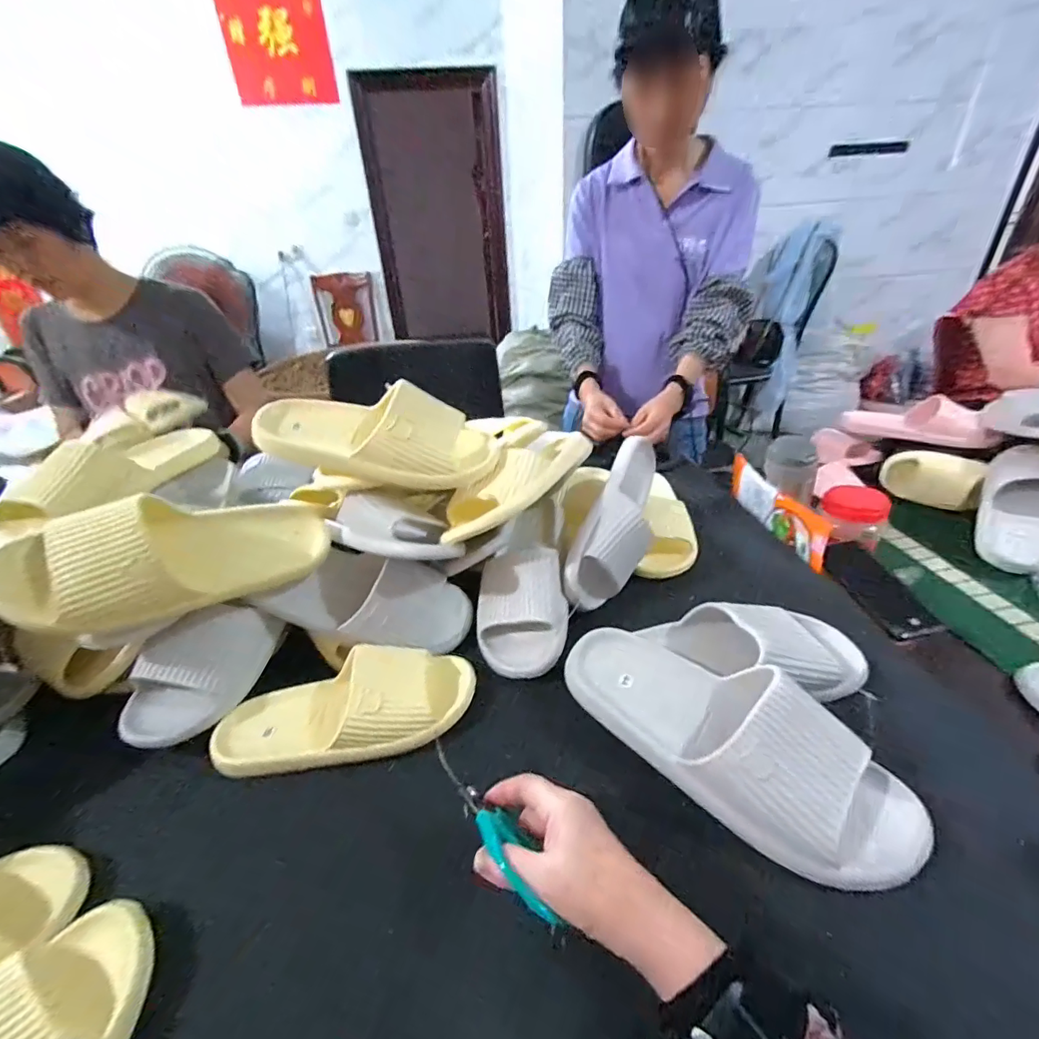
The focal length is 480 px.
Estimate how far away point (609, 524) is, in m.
0.574
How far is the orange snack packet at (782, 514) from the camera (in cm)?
74.6
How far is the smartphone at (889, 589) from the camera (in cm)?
64.9
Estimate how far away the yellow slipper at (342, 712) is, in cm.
45.8
